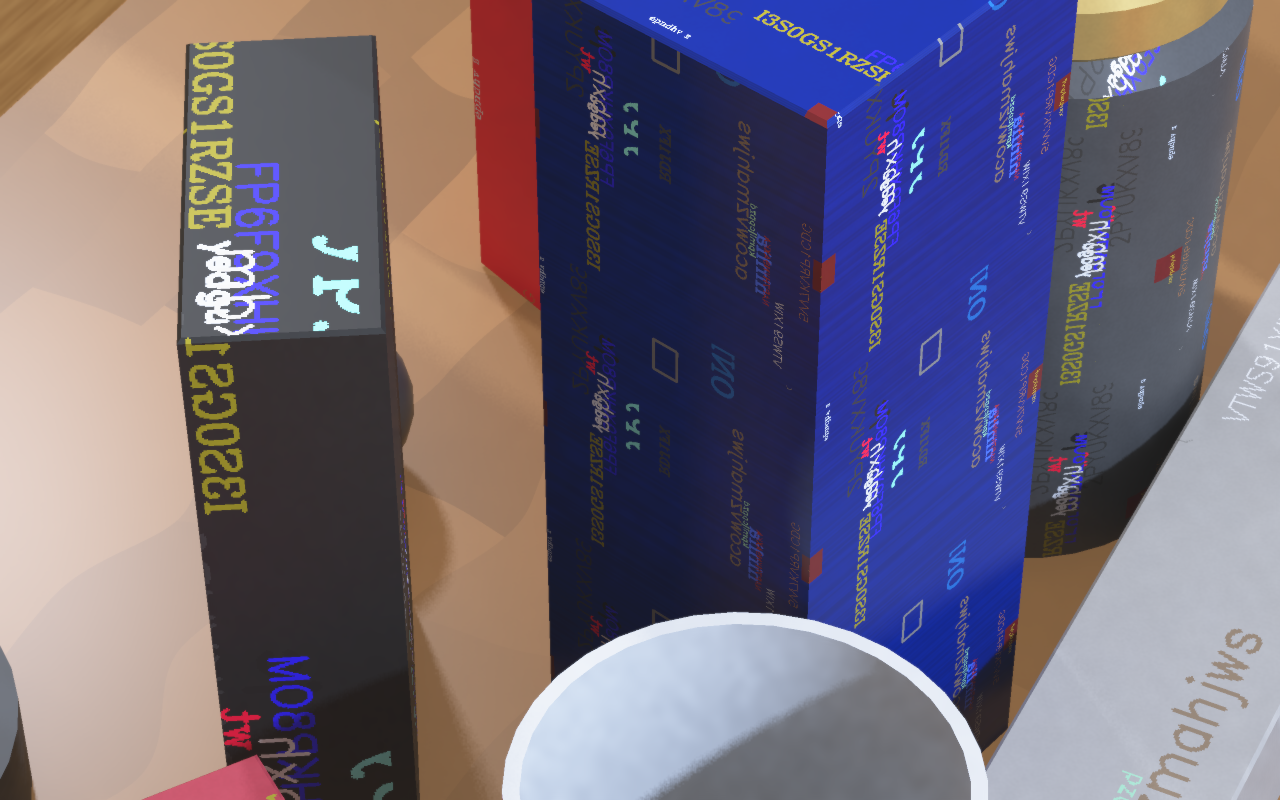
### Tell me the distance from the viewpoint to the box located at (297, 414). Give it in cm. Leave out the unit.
63.1

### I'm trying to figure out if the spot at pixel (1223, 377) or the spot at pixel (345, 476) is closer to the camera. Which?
spot at pixel (345, 476)

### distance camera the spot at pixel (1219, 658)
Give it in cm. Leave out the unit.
72.2

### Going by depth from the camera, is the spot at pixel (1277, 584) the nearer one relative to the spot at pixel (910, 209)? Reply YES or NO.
NO

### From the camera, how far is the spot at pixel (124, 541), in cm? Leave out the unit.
80.1

